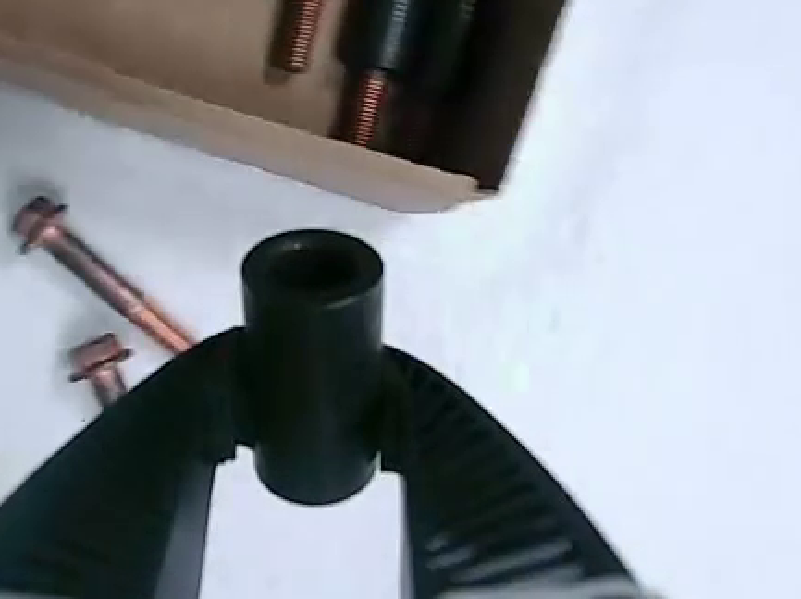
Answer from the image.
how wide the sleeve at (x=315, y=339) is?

Approximately 0.023 m

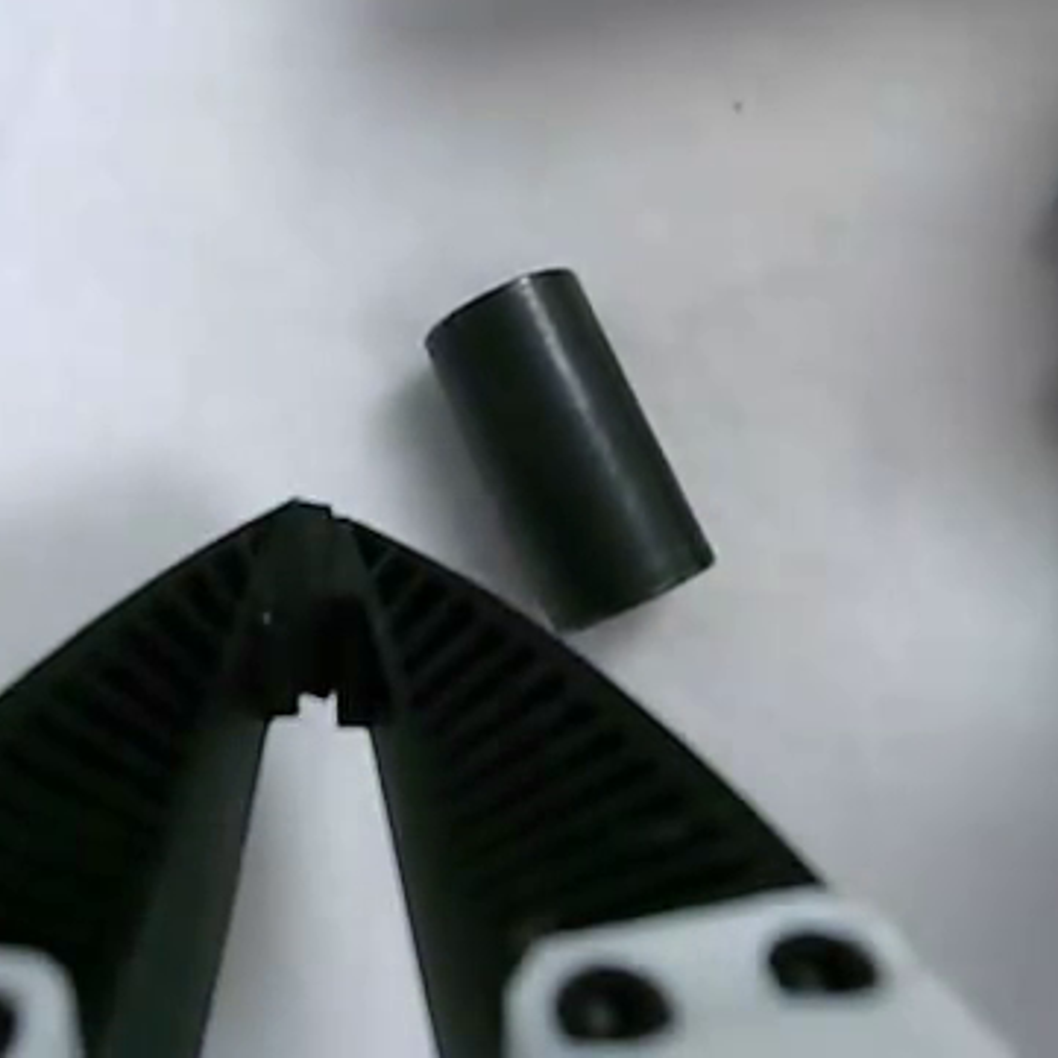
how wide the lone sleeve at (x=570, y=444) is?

Approximately 0.017 m

